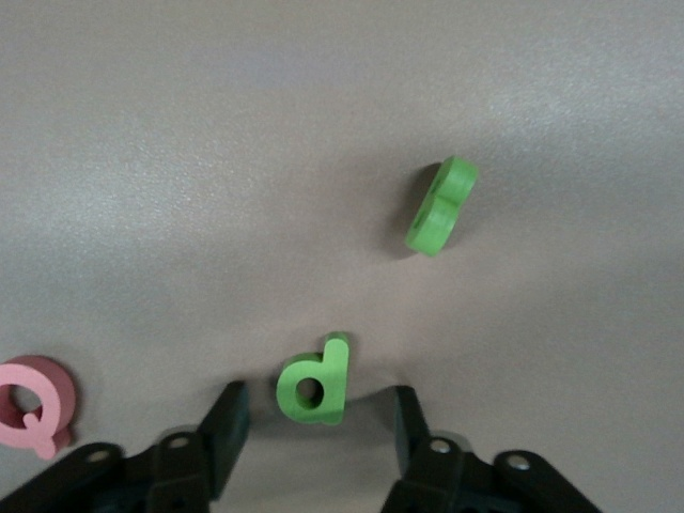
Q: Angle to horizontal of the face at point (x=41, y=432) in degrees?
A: 1°.
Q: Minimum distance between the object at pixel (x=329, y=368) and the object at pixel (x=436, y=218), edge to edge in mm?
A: 39 millimetres.
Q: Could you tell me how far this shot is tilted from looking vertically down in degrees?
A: 9°.
